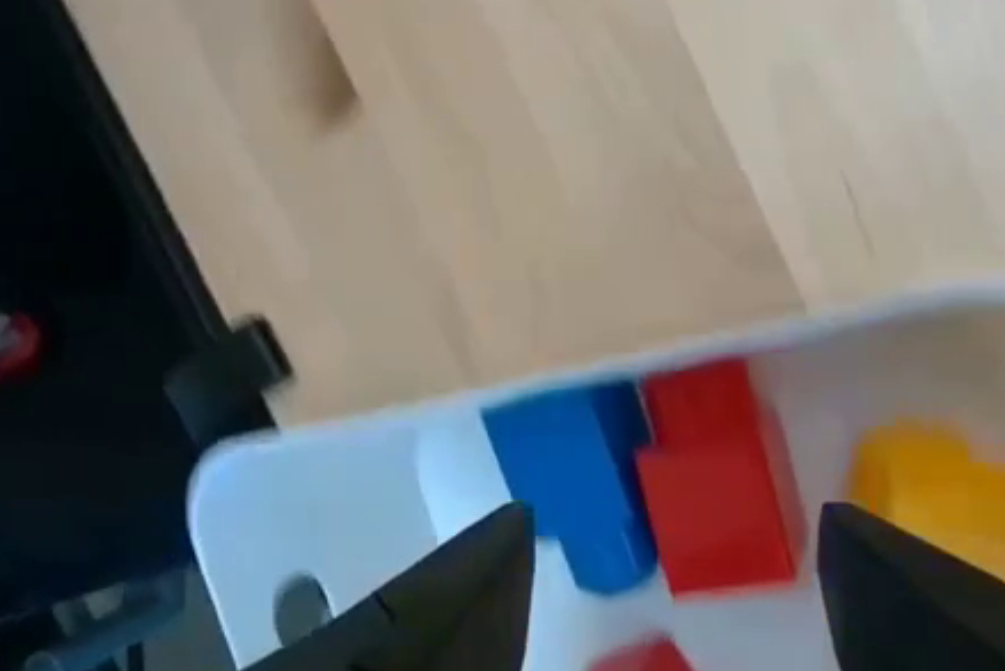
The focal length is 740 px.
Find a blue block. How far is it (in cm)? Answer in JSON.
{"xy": [582, 482], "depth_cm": 18.8}
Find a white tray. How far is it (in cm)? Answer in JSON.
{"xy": [328, 514], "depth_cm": 21.0}
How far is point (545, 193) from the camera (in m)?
0.211
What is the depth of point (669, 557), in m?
0.186
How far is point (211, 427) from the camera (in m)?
0.271
